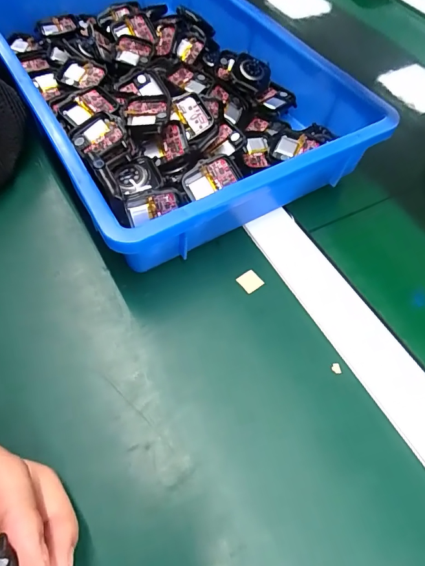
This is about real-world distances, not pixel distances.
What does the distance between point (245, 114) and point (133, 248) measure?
0.221 m

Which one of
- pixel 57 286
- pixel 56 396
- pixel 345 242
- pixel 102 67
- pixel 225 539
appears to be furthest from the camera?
pixel 102 67

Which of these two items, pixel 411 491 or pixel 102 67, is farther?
pixel 102 67

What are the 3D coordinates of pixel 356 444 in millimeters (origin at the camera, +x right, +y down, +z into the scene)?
(86, 96, 240)

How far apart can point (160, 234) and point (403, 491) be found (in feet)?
0.669

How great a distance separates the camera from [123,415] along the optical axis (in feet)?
0.783

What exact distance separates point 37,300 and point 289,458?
198mm

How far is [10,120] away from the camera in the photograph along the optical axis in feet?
1.013

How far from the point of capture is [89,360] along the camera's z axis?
0.830 ft

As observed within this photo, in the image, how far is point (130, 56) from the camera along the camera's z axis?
37.6 cm

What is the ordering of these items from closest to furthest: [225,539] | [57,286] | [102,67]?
[225,539] < [57,286] < [102,67]

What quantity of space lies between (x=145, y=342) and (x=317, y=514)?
141mm

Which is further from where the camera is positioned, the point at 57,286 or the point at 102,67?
the point at 102,67

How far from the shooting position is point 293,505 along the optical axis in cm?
21.9

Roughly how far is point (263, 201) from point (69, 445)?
21.1 centimetres

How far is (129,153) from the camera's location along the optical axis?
28.0 cm

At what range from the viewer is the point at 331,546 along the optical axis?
0.694 feet

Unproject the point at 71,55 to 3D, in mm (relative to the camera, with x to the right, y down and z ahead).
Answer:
(-139, -225, 366)

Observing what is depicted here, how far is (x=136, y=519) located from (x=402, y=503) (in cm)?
14.8

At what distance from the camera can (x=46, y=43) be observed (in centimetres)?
37.4

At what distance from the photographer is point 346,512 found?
220mm

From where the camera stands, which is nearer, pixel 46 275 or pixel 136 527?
pixel 136 527

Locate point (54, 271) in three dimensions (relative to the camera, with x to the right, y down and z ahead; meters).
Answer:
(-0.119, -0.009, 0.287)
